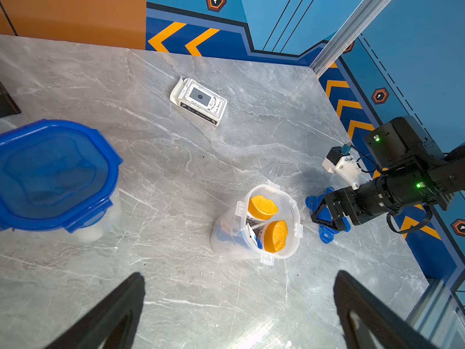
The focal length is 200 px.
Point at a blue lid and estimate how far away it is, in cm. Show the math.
Pixel: (44, 172)
Edges: (43, 230), (46, 120)
Apparent size = sqrt((46 - 43)^2 + (230 - 120)^2) = 110 px
Real size: about 8.3 cm
Depth = focal length * real size / apparent size = 200 * 8.3 / 110 = 15.1 cm
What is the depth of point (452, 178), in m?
0.25
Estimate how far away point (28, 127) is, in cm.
15.3
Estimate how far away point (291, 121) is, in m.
0.53
